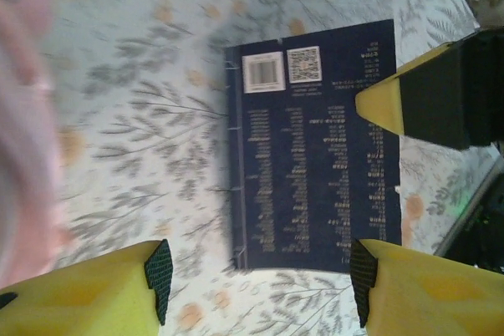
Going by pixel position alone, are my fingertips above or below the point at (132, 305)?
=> Above.
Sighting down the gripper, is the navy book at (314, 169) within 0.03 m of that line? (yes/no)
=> No.
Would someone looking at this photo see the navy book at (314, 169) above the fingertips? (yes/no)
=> Yes.
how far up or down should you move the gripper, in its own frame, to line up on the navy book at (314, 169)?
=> Down 0.055 m.
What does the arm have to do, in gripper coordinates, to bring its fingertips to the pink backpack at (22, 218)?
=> Left 0.128 m, then down 0.044 m, then forward 0.067 m.
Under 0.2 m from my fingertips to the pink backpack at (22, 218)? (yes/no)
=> Yes.
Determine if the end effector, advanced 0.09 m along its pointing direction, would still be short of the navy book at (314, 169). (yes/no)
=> Yes.
